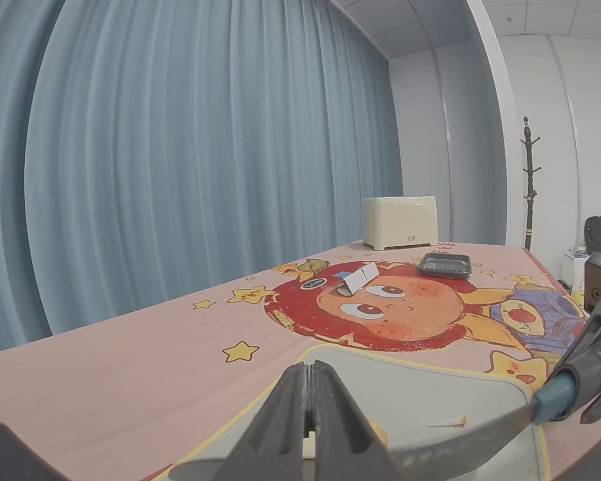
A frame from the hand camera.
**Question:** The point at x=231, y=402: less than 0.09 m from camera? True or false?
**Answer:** false

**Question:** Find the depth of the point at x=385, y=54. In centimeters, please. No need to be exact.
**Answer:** 228 cm

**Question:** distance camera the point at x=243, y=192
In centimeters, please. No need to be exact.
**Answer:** 101 cm

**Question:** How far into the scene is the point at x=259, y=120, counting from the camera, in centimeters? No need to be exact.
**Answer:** 107 cm

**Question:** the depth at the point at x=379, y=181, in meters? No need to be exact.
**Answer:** 2.11 m

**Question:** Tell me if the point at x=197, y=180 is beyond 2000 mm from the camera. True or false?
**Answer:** false

